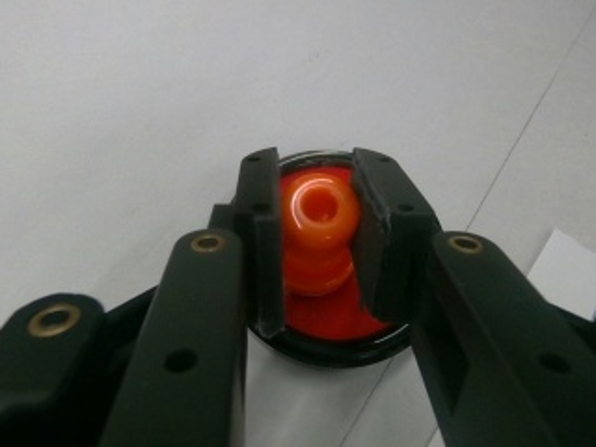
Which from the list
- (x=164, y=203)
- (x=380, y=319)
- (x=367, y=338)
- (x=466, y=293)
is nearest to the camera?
(x=466, y=293)

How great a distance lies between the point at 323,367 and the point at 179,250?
0.215 feet

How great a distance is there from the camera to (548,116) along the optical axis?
0.165 metres

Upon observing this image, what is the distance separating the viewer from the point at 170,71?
16.1cm

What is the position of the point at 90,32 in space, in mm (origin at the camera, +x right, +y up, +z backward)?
(-88, 81, -168)

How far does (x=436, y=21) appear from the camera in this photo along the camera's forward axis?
18.5 cm

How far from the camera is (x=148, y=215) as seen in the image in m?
0.133

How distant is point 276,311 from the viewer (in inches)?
3.25

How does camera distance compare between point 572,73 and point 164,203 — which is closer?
point 164,203

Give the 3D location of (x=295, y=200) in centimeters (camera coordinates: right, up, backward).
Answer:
(-0.1, 0.6, -9.9)

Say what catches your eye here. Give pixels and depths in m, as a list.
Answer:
- orange knob-shaped stamp (317, 211): 0.102 m

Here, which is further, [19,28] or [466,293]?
[19,28]

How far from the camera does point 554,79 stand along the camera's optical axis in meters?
0.174

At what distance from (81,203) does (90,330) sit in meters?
0.093

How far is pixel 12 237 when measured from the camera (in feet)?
0.414

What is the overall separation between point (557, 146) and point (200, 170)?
136 millimetres

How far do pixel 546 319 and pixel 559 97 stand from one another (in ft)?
0.493

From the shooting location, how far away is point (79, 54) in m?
0.162
